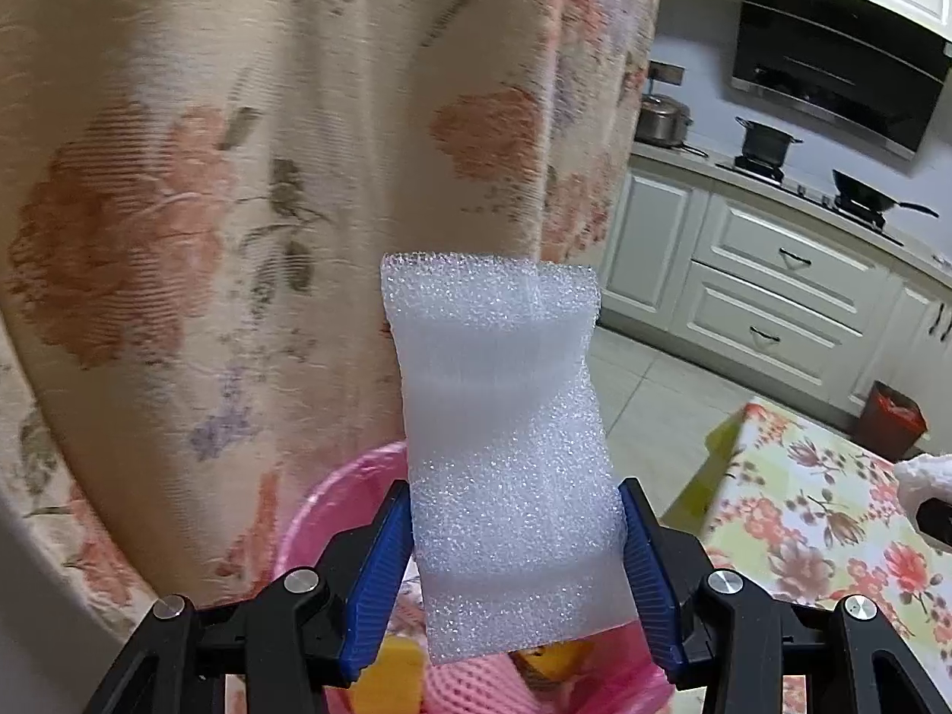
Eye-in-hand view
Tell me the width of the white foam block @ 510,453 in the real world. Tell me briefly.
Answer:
Probably around 2.0 inches.
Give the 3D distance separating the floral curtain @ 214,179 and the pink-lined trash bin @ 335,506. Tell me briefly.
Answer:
Close to 8.6 inches.
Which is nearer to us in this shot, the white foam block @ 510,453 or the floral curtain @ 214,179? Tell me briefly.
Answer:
The white foam block is closest.
